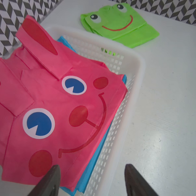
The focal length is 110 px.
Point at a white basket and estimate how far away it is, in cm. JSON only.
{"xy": [136, 68], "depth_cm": 23.7}
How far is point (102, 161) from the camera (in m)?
0.168
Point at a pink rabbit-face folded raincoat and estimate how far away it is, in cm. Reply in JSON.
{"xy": [39, 105], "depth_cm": 19.1}
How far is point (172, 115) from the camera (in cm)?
29.4
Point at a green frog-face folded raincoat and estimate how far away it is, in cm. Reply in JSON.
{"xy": [116, 25], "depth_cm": 40.3}
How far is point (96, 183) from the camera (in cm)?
15.4
